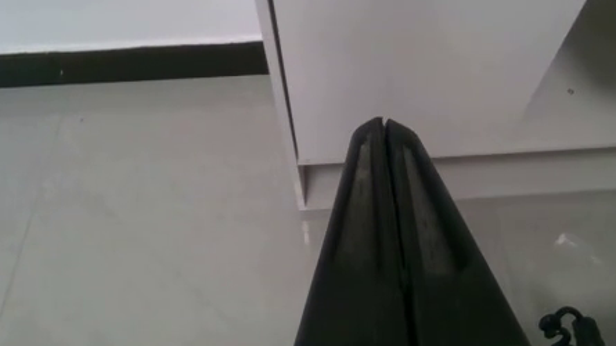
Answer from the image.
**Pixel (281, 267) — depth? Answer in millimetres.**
657 millimeters

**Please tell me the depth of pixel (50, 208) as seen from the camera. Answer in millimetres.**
722 millimeters

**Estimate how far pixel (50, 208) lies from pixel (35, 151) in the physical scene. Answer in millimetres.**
115 millimeters

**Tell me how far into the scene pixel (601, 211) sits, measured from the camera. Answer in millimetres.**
665 millimeters

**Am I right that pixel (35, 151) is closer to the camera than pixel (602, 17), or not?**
no

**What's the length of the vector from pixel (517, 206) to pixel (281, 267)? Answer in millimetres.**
371 millimeters

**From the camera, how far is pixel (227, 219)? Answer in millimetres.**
696 millimeters

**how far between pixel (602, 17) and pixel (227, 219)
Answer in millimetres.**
645 millimeters

